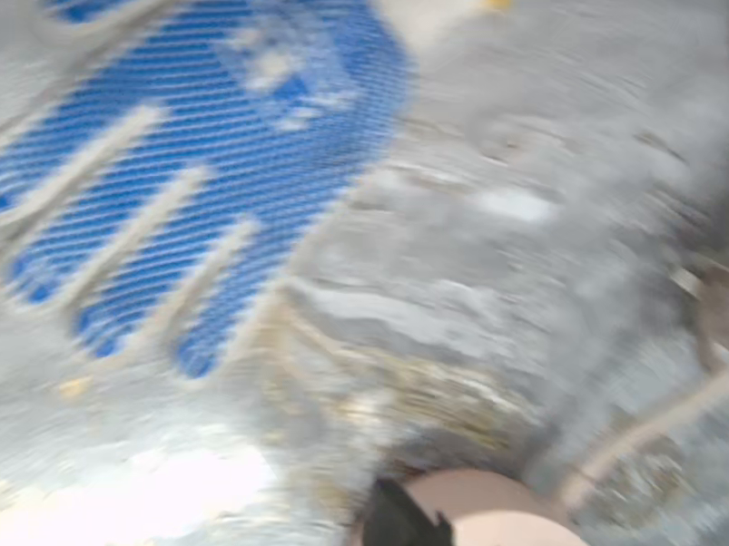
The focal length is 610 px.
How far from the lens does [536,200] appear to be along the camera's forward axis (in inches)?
11.30

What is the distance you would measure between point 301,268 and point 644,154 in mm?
158

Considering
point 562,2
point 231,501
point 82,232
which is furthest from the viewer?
point 562,2

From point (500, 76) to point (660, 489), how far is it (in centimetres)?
18.2

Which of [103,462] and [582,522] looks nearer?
[103,462]

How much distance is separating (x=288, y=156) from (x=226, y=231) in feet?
0.12

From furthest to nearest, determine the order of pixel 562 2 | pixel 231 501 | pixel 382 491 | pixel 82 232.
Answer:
pixel 562 2
pixel 231 501
pixel 82 232
pixel 382 491

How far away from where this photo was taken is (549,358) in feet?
0.98

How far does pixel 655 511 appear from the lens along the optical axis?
1.081ft

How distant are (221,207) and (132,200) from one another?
0.112 ft

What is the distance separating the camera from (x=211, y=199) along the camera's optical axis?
0.23 m

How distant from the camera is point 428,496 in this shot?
26.9cm

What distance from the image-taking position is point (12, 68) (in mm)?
197

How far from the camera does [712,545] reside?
34.3 centimetres

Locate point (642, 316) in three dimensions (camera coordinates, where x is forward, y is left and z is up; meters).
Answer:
(0.315, -0.112, -0.014)

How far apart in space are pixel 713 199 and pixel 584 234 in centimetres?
6.3

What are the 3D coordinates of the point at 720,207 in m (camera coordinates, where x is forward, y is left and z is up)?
(0.323, -0.147, 0.031)

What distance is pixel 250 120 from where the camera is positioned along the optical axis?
0.23 m

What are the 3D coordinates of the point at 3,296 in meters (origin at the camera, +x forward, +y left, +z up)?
(0.210, 0.136, -0.010)

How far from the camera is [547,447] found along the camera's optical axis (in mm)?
304

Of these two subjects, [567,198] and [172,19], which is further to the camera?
[567,198]

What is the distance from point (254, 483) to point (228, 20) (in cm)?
17.1

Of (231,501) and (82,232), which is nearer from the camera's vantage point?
(82,232)
